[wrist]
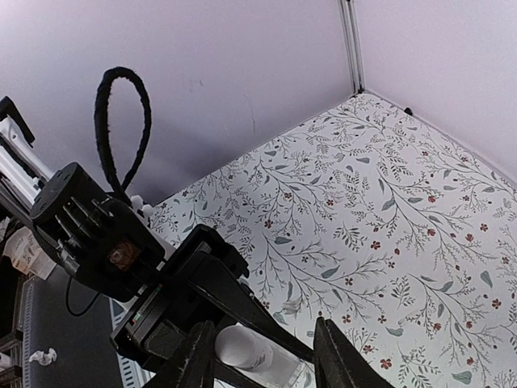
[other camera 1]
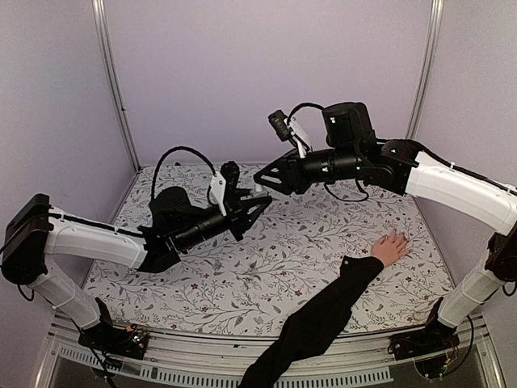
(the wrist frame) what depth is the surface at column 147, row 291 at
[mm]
149
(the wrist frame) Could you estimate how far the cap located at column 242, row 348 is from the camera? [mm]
107
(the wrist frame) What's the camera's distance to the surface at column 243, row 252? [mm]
509
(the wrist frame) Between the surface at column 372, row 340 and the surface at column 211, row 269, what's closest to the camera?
surface at column 211, row 269
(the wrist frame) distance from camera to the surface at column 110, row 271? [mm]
97
